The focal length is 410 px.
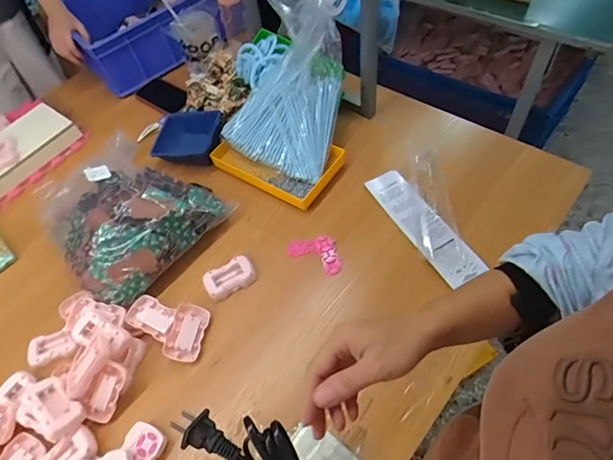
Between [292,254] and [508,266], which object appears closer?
[508,266]

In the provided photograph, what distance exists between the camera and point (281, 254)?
0.730 metres

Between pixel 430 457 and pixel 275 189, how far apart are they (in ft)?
1.670

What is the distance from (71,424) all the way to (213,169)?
0.516 metres

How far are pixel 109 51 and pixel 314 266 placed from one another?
0.697 meters

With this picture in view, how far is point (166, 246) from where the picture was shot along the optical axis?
0.693 metres

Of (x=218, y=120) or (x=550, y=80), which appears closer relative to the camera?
(x=218, y=120)

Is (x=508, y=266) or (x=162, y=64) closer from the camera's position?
(x=508, y=266)

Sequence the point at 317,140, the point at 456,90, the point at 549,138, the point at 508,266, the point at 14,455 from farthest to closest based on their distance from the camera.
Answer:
the point at 549,138 → the point at 456,90 → the point at 317,140 → the point at 14,455 → the point at 508,266

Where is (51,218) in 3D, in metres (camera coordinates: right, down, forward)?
(-0.485, -0.022, 0.771)

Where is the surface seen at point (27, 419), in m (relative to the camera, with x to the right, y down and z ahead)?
(-0.399, 0.271, 0.579)

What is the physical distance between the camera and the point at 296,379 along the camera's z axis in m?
0.604

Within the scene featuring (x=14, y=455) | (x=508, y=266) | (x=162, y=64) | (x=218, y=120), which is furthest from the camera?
(x=162, y=64)

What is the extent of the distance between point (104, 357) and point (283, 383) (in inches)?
10.29

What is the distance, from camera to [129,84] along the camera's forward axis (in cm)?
101.9

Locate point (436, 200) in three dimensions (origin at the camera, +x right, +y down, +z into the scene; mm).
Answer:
(241, -55, 751)

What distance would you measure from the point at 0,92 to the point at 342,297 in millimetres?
1348

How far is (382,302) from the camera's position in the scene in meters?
0.671

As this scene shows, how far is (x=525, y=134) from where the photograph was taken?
5.999 feet

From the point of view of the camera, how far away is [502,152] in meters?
0.808

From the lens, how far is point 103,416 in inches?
23.64

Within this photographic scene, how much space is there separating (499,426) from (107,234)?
624 millimetres

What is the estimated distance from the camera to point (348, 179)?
81.4 cm
